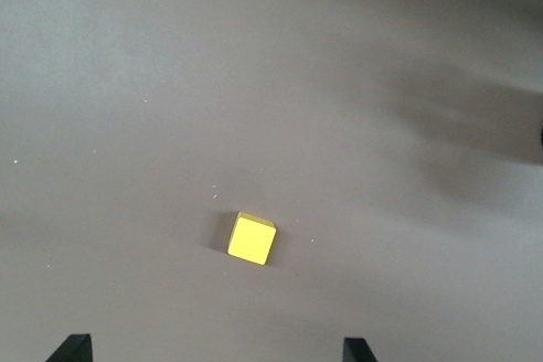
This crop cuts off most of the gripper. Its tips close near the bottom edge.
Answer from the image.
In this wrist-cam shot, is the block on the left or the right side of the fingers?
Answer:
right
By how much should the gripper move forward to bring its tips level with the block (millimeters)? Digits only.
Answer:
371
